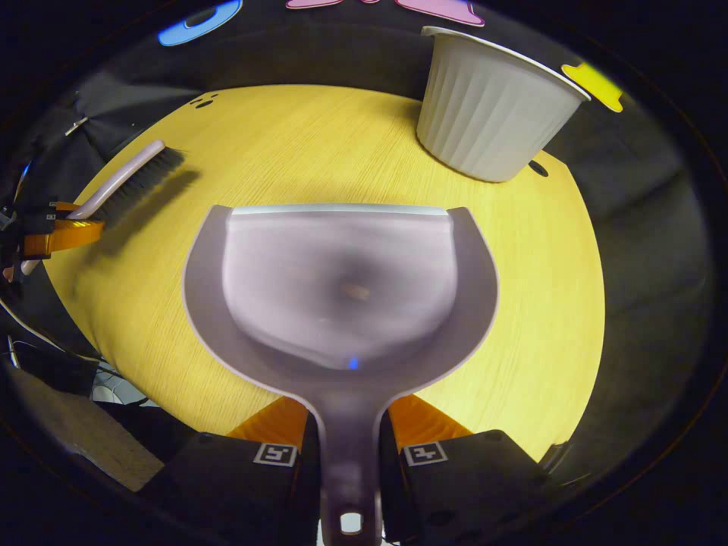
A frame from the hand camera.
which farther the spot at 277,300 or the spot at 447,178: The spot at 447,178
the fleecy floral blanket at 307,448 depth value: Can't see any fleecy floral blanket
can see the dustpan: Yes
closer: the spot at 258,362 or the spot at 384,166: The spot at 258,362
